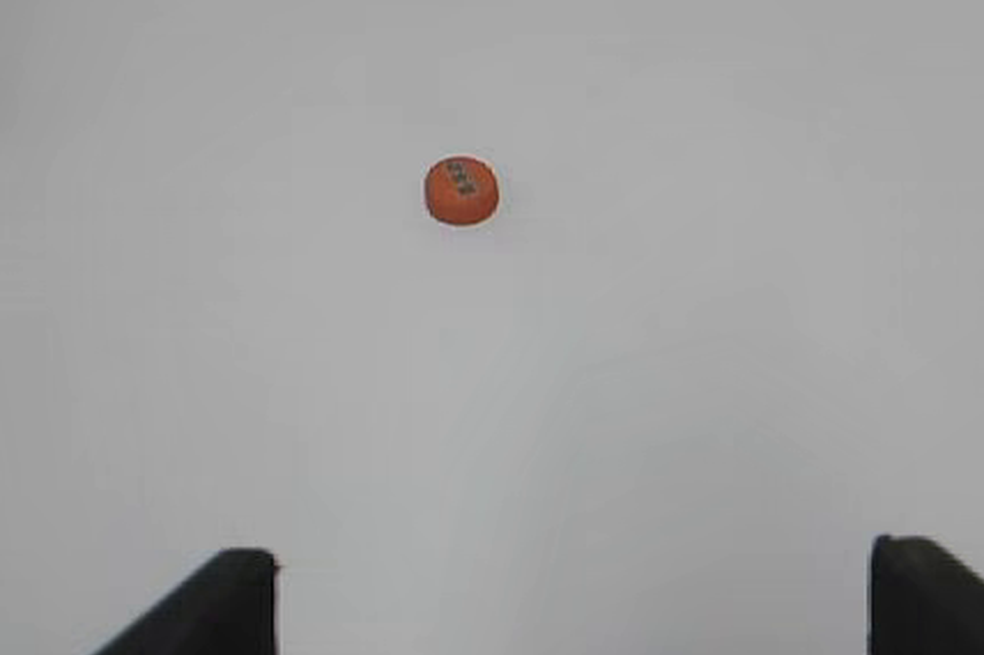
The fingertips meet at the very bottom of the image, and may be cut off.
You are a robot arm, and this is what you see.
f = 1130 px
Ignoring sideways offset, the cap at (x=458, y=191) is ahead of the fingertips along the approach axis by 35 cm.
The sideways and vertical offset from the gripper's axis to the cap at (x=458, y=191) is 4 cm left and 4 cm down.
